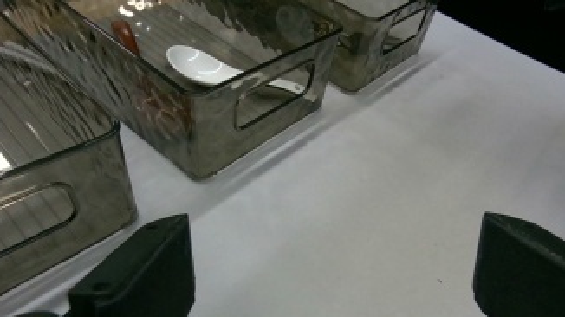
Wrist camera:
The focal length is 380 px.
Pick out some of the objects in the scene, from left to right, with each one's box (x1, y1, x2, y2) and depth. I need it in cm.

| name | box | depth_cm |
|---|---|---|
| brown wooden utensil | [111, 19, 192, 130] | 24.6 |
| white spoon | [166, 45, 305, 94] | 32.6 |
| transparent gray plastic bin | [300, 0, 437, 92] | 33.4 |

